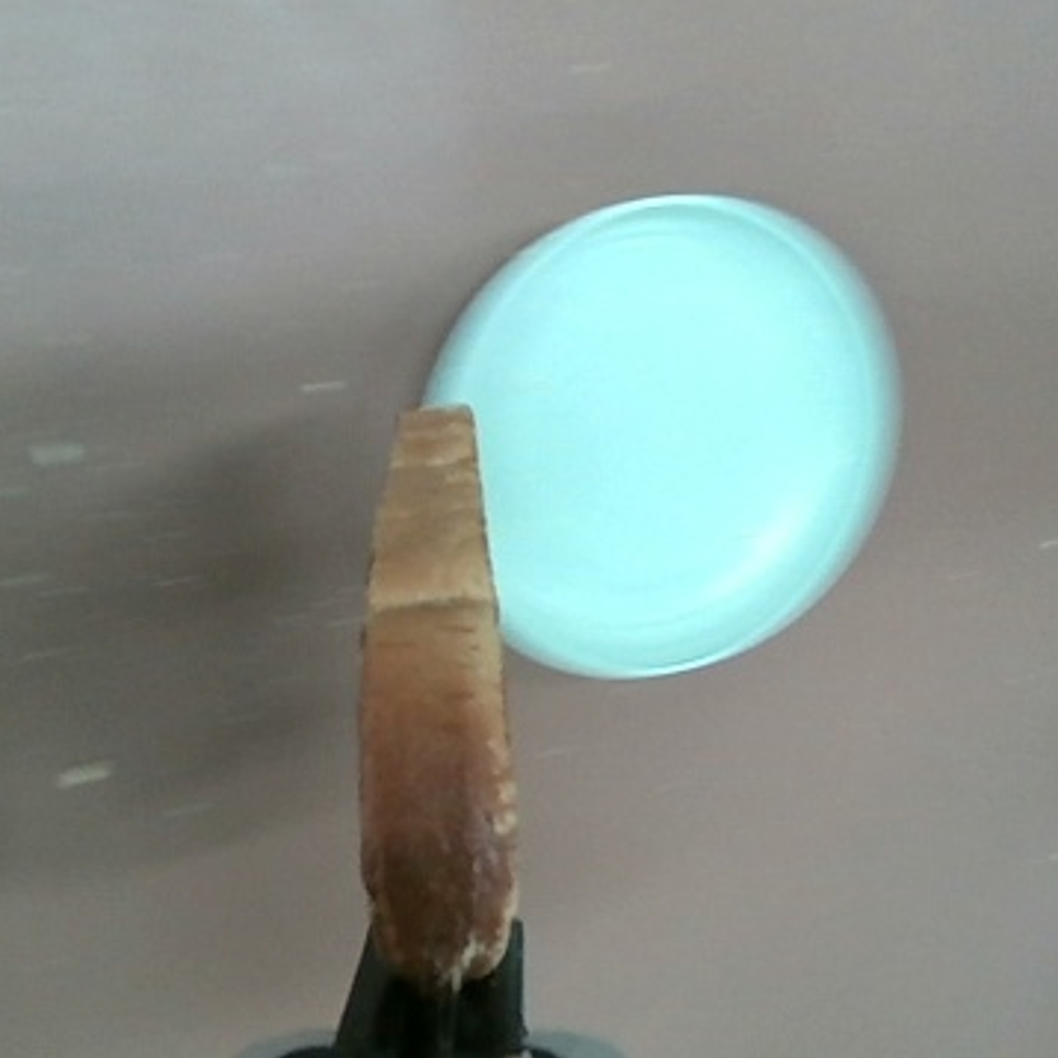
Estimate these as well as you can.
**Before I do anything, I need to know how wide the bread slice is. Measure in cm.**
1.9 cm

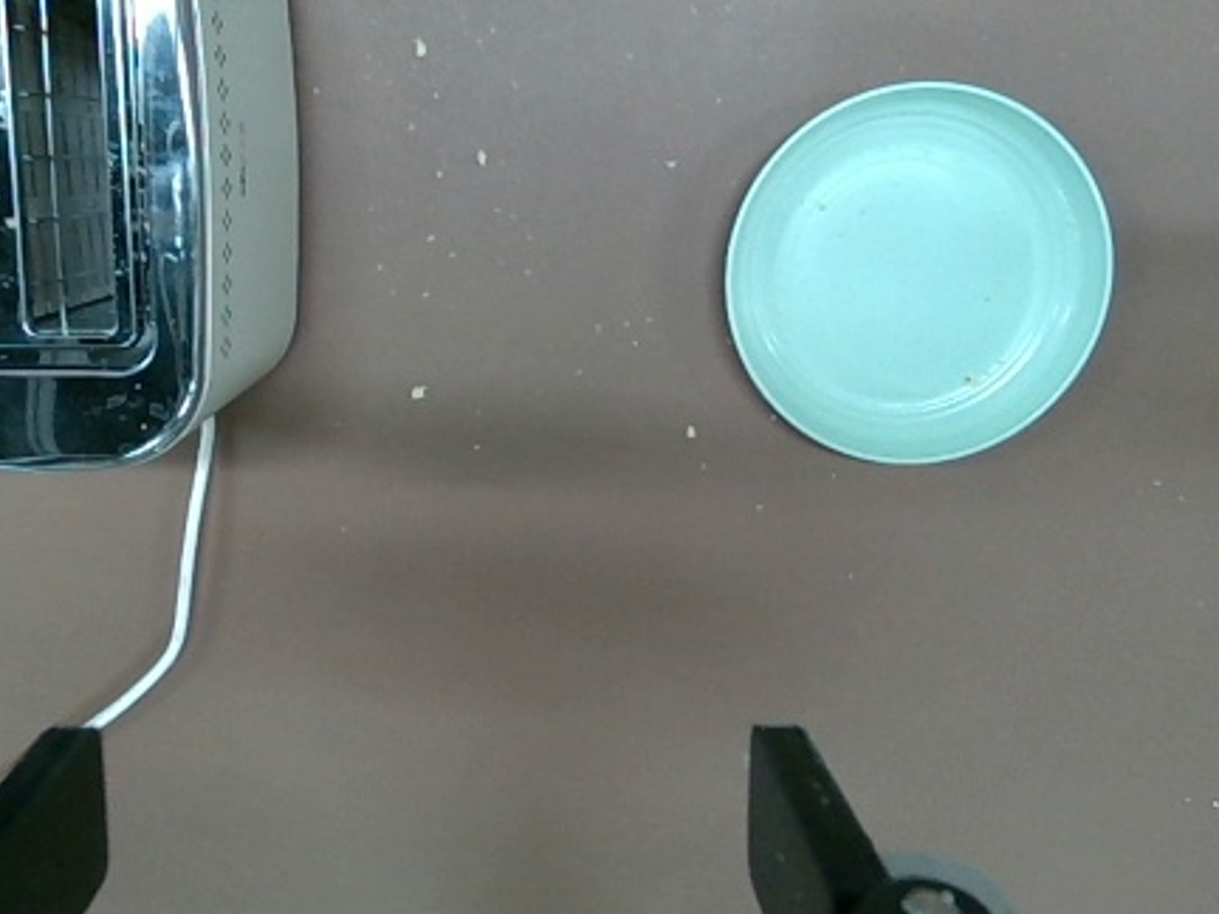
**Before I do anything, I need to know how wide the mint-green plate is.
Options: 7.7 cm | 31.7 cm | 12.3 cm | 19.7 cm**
19.7 cm

